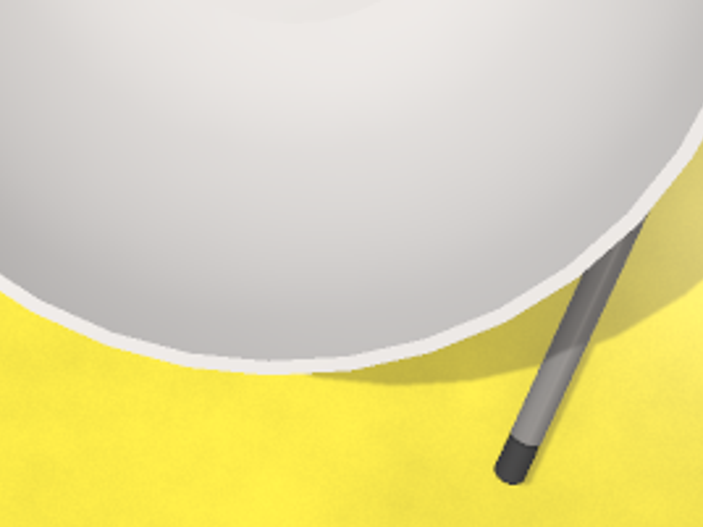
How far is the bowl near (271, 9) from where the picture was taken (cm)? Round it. 47 cm.
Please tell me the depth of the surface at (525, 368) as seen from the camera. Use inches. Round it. 20 in.
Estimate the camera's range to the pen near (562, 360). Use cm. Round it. 49 cm.
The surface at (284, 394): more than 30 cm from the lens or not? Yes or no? Yes.
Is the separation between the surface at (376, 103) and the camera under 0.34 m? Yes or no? No.
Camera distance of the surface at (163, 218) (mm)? 460 mm.
